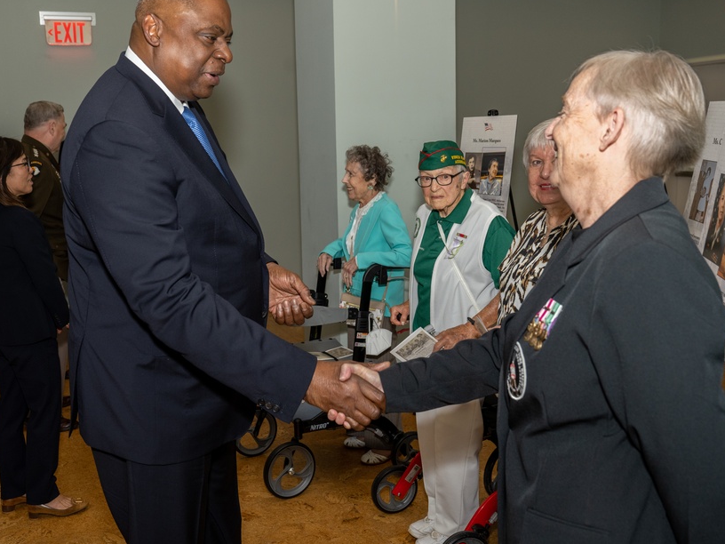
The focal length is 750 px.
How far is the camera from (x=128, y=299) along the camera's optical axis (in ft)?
5.22

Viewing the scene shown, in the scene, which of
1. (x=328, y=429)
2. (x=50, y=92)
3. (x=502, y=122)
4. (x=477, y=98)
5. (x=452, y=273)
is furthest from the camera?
(x=477, y=98)

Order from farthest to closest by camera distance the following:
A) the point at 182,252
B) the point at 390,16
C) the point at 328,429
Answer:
1. the point at 390,16
2. the point at 328,429
3. the point at 182,252

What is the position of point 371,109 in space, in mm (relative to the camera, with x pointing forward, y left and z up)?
(4754, -59, 1037)

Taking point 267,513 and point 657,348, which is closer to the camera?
point 657,348

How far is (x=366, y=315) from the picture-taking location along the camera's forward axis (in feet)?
11.5

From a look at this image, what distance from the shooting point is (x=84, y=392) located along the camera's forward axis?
1718mm

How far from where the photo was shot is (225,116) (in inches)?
297

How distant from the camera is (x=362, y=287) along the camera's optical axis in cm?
346

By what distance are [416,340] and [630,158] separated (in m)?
1.60

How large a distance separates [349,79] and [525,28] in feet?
15.4

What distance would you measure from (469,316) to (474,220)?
41 cm

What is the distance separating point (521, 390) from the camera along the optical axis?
1.28 meters

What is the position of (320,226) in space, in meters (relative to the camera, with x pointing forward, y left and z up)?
(5.15, 0.29, 0.32)

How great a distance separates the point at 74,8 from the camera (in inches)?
271

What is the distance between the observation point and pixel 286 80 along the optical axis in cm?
769

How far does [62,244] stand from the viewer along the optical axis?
485 centimetres

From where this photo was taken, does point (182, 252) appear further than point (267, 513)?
No

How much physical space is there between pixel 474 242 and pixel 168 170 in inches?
64.2

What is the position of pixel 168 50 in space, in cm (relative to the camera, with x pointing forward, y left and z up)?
(176, 46, 53)

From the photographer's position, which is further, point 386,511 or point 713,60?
point 713,60

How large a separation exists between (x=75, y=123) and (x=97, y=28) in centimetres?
597

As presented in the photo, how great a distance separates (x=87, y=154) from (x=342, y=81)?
326cm
